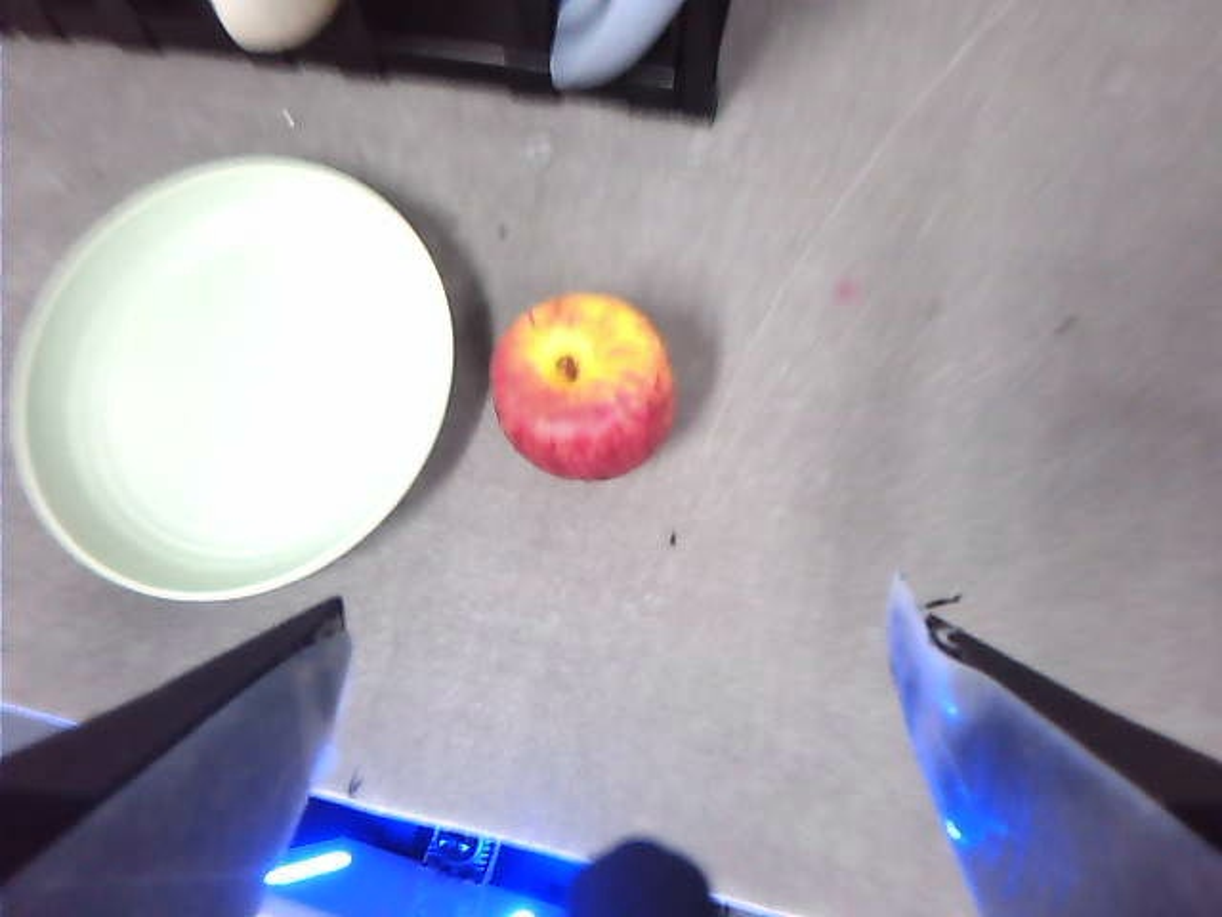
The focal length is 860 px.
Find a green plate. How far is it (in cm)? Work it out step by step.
Position in the image: (231, 375)
Opposite edges: (63, 548), (397, 213)
Apparent span = sqrt((397 - 63)**2 + (548 - 213)**2) = 473 px
True span ~ 20.2 cm
Depth = focal length * true span / apparent span = 860 * 20.2 / 473 = 36.7 cm
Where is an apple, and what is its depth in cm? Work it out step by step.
Position in the image: (583, 383)
Opposite edges: (578, 292), (589, 479)
Apparent span = sqrt((589 - 578)**2 + (479 - 292)**2) = 187 px
True span ~ 7.1 cm
Depth = focal length * true span / apparent span = 860 * 7.1 / 187 = 32.7 cm
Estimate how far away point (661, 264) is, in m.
0.388
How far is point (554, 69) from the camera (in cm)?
37.6
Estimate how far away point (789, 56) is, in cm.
40.4
